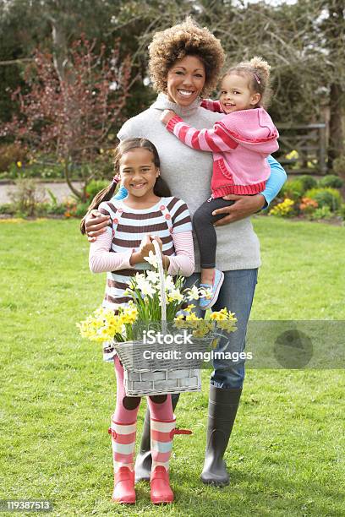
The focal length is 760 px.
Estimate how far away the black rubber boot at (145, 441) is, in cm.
324.0
